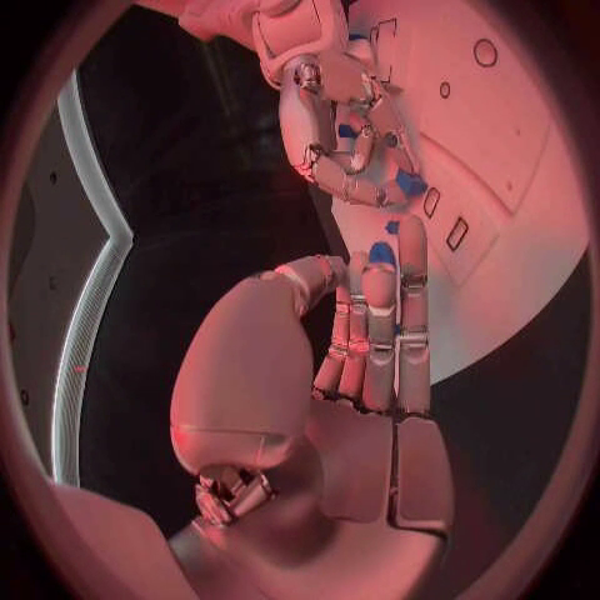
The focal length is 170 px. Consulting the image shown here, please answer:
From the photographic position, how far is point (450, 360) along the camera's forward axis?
0.123m

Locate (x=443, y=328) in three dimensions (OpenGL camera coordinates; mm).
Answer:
(141, -22, -133)

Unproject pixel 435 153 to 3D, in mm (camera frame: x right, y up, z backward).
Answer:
(121, 108, -102)

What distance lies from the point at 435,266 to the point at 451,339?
0.193ft

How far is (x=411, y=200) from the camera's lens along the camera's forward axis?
14.8 cm

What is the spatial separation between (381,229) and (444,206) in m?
0.118

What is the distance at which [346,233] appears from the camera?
0.361 metres

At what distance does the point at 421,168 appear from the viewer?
0.403 feet

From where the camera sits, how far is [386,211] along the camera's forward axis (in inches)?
7.92

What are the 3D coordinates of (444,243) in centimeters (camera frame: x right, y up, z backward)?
(12.6, 4.1, -11.5)

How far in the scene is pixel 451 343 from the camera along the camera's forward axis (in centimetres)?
12.2

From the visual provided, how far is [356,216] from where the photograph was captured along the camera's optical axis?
0.297 m

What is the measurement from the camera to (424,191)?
127mm

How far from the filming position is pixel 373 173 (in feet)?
0.684
